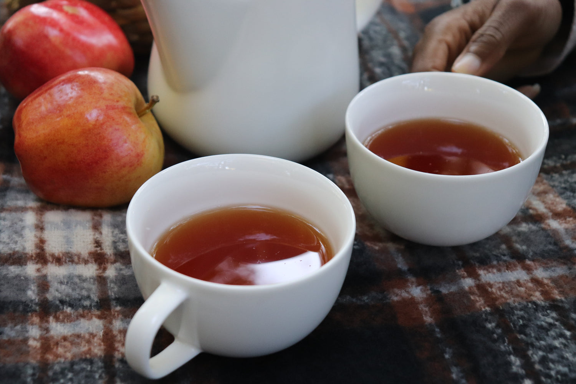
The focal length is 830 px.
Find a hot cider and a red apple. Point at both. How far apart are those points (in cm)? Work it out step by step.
Hot cider: pixel (242, 245), depth ~ 37.6 cm
Red apple: pixel (87, 139), depth ~ 42.9 cm
Offset across the image ~ 9.8 cm
Depth offset = 42.9 - 37.6 = 5.3 cm
Distance = sqrt(offset across the image**2 + depth offset**2) = sqrt(9.8**2 + 5.3**2) = 11.1 cm
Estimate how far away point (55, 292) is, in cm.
38.7
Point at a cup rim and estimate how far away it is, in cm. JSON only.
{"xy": [241, 288], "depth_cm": 31.2}
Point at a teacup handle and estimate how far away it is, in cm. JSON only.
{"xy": [149, 331], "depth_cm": 30.8}
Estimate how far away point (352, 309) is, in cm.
38.3
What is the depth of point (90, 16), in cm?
51.3
